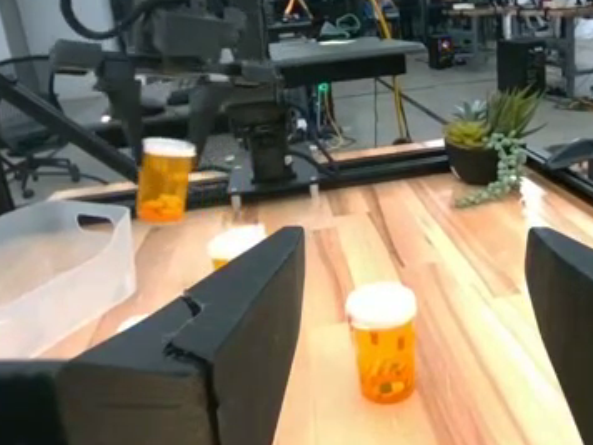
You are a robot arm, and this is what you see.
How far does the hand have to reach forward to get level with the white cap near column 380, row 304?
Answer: Around 7.8 inches to go.
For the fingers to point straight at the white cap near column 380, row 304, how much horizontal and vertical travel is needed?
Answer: The move is 0.2 inches to the left and 6.3 inches down.
